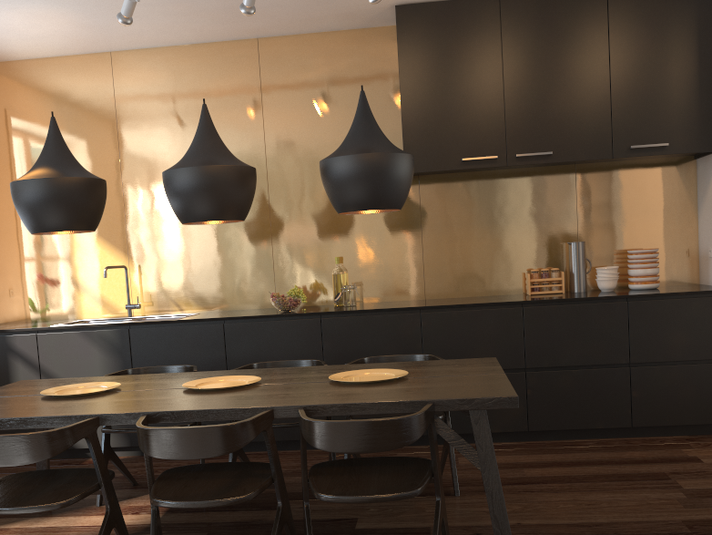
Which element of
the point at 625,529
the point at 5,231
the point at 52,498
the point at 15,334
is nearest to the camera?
the point at 52,498

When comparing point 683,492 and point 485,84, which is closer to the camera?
point 683,492

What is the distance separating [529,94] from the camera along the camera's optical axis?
16.9ft

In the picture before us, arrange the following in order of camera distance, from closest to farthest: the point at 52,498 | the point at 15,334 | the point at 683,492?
the point at 52,498
the point at 683,492
the point at 15,334

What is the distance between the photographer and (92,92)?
5.91m

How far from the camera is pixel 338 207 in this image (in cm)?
346

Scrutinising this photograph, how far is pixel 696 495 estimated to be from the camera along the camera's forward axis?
3741mm

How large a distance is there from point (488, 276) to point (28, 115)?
3.53 m

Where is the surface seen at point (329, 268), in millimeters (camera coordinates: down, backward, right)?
(9, -5770, -192)

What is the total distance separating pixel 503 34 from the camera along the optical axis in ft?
16.9

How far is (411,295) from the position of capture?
5.72m

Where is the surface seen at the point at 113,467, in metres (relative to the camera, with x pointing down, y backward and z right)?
(1.25, -4.98, -1.53)

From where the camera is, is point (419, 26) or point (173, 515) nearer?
point (173, 515)

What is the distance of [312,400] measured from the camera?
309cm

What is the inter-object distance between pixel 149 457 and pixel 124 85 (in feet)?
11.8

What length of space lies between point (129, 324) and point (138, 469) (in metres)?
0.94

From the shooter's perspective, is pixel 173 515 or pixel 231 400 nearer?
pixel 231 400

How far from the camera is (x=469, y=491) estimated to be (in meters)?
4.01

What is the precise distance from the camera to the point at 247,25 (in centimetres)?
546

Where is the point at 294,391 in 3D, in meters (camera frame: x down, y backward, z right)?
(0.52, -3.33, -0.26)

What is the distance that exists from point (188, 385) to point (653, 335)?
9.39ft

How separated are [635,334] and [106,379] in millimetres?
3087

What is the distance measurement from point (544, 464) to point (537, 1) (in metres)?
2.83
